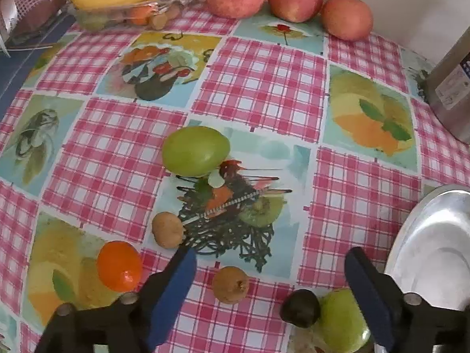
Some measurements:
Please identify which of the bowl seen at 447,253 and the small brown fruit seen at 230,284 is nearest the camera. small brown fruit
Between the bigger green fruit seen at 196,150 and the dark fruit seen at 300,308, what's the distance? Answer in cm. 13.3
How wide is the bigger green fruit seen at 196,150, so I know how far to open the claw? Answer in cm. 5.2
